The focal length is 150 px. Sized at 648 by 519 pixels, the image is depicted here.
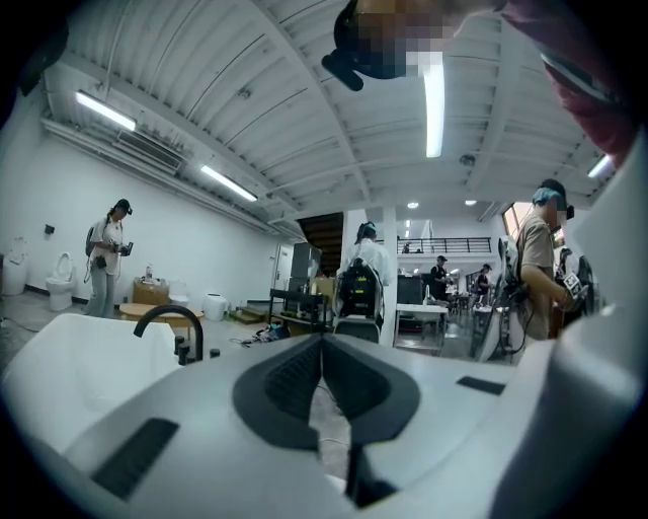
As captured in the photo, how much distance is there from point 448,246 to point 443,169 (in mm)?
5830

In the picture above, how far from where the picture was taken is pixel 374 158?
77.41 inches

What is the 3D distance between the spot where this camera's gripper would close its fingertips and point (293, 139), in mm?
2392

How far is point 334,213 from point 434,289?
277.3cm

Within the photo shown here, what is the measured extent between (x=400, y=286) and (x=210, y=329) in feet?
11.021

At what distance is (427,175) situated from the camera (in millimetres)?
2069

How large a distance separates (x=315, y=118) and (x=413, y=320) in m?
3.265

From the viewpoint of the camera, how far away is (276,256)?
4.638m

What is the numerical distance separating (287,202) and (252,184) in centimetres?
78.7

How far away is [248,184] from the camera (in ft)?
8.547

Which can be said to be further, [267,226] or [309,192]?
[267,226]

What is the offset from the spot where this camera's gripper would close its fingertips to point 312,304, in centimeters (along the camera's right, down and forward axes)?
(-17.9, 65.3, 218.9)

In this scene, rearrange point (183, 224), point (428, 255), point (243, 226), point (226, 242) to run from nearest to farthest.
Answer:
1. point (183, 224)
2. point (226, 242)
3. point (243, 226)
4. point (428, 255)

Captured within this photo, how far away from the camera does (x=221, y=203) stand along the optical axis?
113.39 inches

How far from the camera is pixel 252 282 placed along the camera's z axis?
13.462 feet

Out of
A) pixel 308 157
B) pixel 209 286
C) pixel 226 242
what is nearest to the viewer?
pixel 308 157

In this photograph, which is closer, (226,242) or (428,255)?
(226,242)

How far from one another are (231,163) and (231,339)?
105.54 inches

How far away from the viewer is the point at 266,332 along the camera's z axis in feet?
6.983

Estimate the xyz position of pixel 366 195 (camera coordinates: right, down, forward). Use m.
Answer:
(0.768, -1.154, 2.582)

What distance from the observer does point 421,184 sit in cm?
232.5

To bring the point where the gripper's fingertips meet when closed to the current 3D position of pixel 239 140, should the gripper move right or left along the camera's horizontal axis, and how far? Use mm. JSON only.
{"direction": "left", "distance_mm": 1218}

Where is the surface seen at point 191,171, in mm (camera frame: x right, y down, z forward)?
(-2598, -1726, 2210)

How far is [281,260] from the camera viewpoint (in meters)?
4.698

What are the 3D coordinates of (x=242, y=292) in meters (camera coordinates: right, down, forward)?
(-2.178, 0.902, 3.782)

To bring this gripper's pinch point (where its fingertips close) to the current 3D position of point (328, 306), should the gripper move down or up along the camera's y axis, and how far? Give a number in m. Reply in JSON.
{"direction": "down", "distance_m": 0.832}

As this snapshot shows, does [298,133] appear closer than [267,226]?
Yes
